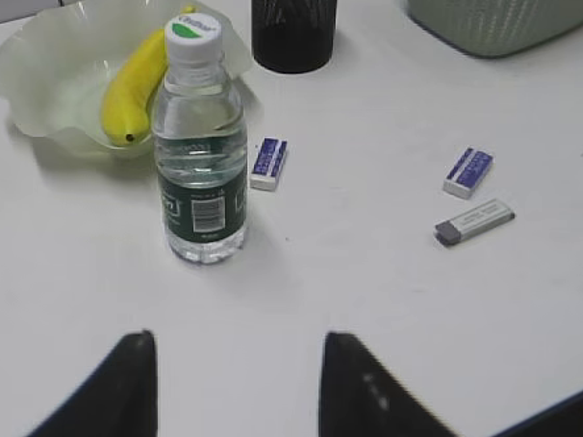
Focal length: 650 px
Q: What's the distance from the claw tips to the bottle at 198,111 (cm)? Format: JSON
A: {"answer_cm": 25}
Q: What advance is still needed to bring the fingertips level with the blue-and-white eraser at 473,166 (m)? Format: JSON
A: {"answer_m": 0.37}
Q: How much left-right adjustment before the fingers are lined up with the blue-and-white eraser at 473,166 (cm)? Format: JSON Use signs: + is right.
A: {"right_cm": 18}
